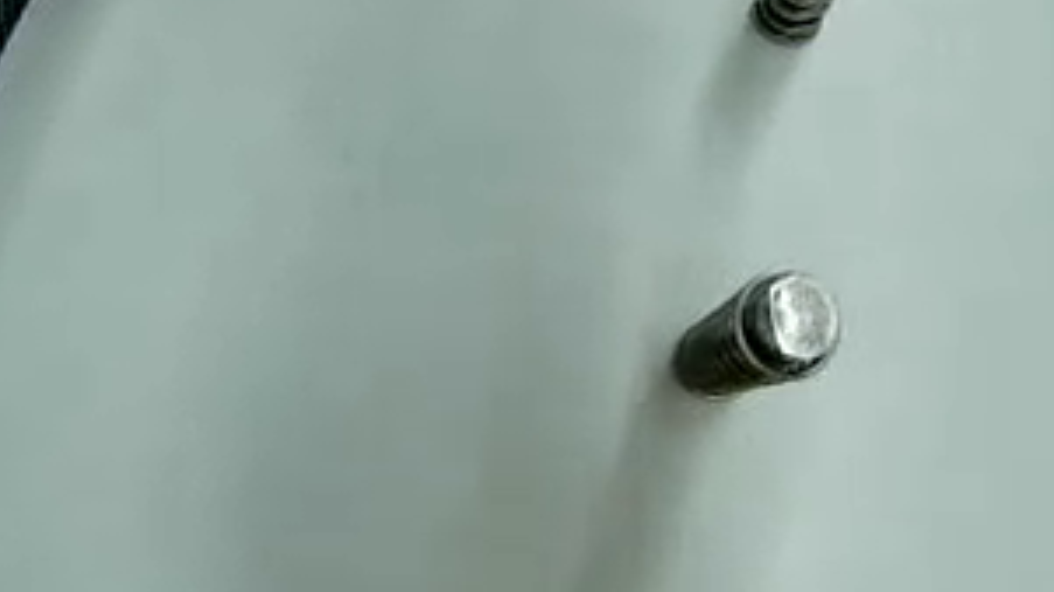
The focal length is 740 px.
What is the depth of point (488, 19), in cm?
15.6
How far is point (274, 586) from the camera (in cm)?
14.3
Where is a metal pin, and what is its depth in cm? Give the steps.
Position in the image: (779, 324)
Edge pixels: (744, 287), (764, 383)
Span in pixels = sqrt((764 - 744)^2 + (383 - 287)^2) = 98 px
Actual span: about 1.3 cm
Depth = focal length * actual span / span in pixels = 740 * 1.3 / 98 = 9.8 cm
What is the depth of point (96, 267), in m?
0.146
